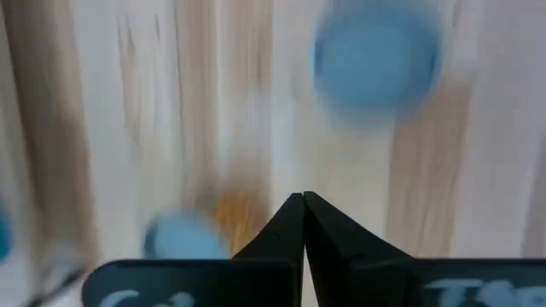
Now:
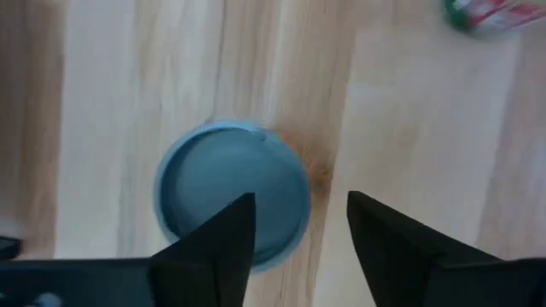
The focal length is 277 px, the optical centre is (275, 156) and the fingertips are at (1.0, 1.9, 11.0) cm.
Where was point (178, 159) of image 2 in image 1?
[154, 233]
